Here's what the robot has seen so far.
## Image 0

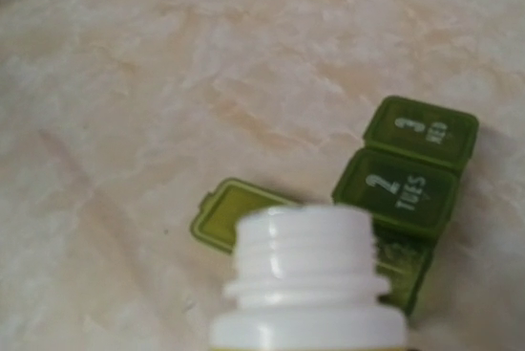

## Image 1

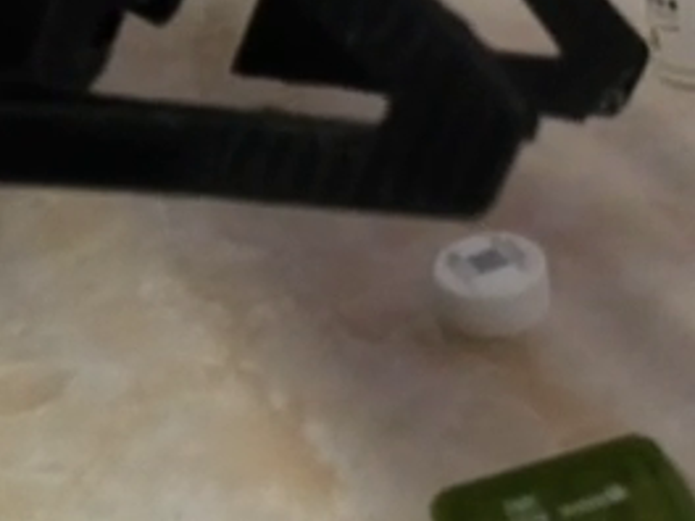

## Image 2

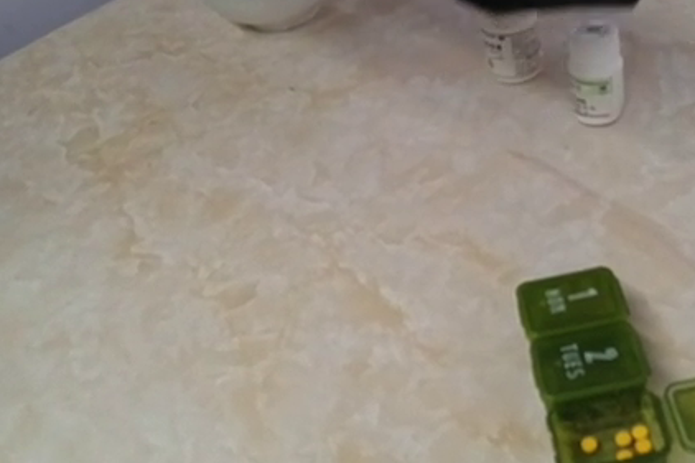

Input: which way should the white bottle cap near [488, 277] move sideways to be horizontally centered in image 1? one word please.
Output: left
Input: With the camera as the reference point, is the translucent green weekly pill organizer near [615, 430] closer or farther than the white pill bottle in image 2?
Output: closer
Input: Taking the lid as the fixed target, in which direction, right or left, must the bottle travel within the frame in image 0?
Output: right
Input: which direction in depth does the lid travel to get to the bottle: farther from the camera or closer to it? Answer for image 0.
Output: closer
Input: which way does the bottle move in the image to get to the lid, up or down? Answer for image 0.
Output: up
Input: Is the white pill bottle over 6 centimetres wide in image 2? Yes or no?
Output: no
